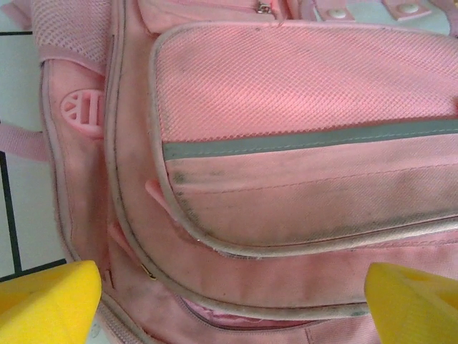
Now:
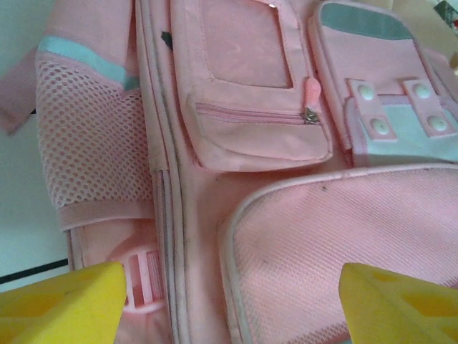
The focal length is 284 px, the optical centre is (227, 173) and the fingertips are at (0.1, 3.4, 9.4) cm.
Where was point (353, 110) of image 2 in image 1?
[309, 4]
